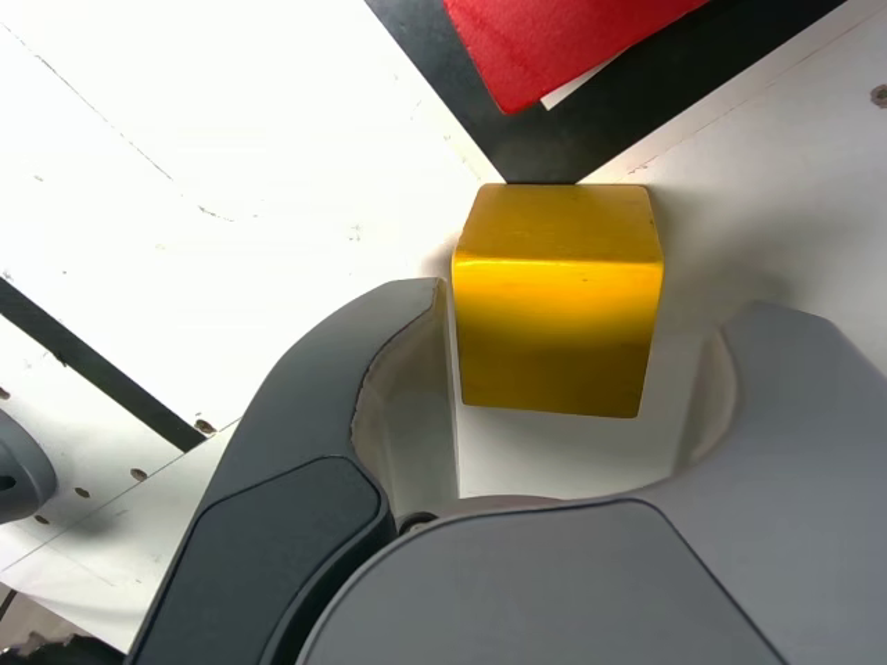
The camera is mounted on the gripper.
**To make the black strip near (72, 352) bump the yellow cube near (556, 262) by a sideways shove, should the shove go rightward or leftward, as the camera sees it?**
rightward

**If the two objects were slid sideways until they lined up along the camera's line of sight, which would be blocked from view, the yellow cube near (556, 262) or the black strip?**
the black strip

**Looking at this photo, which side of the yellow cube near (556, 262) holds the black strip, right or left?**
left

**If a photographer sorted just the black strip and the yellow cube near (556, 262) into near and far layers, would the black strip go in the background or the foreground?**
the background

